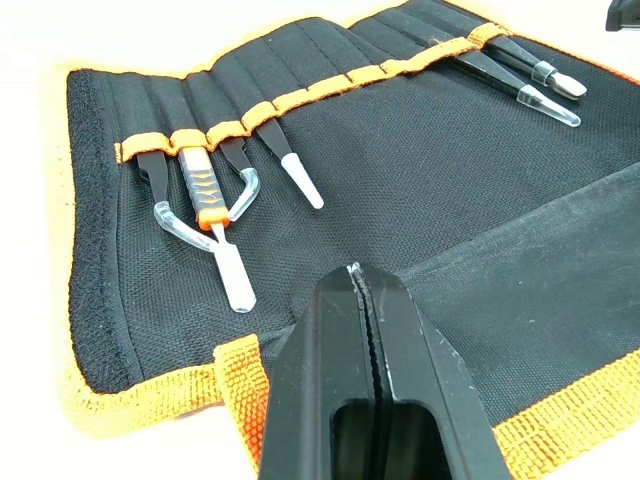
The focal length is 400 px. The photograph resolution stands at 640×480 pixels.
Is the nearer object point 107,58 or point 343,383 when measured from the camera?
point 343,383

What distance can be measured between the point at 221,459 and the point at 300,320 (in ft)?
0.114

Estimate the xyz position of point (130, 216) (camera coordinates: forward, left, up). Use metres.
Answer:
(0.120, 0.058, 0.007)

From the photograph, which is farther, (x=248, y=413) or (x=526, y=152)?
(x=526, y=152)

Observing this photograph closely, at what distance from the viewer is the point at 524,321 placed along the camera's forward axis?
0.094 m

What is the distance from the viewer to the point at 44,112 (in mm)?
146

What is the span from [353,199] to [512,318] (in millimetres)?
55

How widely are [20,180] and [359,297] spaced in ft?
0.384

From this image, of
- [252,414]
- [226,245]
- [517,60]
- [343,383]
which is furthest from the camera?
[517,60]

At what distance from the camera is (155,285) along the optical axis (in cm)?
10.4

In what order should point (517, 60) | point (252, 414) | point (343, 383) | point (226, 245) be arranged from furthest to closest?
point (517, 60)
point (226, 245)
point (252, 414)
point (343, 383)

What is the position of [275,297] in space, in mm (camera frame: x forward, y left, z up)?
(106, 11, -16)

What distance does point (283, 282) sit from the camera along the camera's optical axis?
109 millimetres

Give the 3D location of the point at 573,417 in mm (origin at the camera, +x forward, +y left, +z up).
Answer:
(77, -51, -36)

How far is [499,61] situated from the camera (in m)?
0.159

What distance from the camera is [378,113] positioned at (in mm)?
141

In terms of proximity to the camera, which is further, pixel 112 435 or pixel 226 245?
pixel 226 245

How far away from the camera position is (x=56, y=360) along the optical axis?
0.092 m

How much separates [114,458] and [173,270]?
0.153ft

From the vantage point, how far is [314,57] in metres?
0.168

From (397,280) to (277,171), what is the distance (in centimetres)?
6.5

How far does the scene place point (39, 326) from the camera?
0.096m

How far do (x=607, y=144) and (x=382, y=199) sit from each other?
77 millimetres
